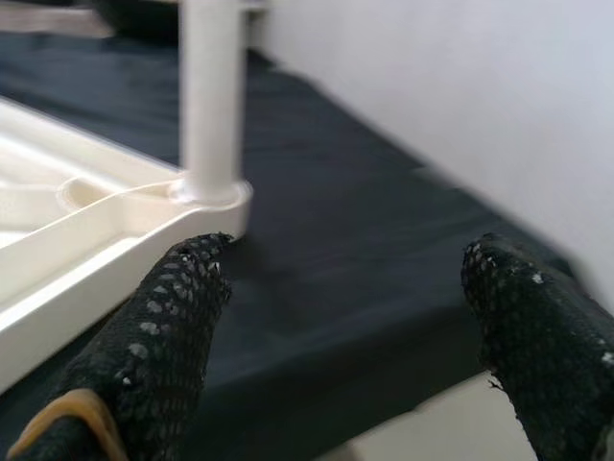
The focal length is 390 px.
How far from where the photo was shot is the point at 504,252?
0.08m

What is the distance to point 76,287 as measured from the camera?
21.3cm

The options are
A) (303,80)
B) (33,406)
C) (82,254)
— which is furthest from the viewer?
(303,80)

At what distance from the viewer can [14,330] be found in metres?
0.19

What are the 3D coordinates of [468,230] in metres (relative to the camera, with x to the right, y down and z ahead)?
(0.172, 0.004, 0.413)

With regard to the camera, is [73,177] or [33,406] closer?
[33,406]

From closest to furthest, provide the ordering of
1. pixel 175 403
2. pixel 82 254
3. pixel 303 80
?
pixel 175 403 → pixel 82 254 → pixel 303 80

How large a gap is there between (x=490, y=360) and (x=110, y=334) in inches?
2.96

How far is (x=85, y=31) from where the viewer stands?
931 millimetres

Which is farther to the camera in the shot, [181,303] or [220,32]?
[220,32]

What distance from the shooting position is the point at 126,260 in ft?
0.78

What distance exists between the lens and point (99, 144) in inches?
13.13

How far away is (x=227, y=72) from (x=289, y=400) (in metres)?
0.21

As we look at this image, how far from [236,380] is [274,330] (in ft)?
0.14

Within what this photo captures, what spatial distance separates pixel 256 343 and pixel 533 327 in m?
0.20

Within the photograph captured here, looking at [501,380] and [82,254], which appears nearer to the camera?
[501,380]

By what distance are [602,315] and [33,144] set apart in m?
0.40

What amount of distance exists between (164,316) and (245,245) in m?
0.26

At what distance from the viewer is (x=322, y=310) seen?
0.28 m

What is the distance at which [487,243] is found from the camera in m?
0.09

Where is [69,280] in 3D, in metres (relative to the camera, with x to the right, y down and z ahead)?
(-0.130, 0.030, 0.213)

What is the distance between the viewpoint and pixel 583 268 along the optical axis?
1.294 ft

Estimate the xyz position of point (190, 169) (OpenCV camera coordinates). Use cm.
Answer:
(-8.5, -4.2, 28.4)
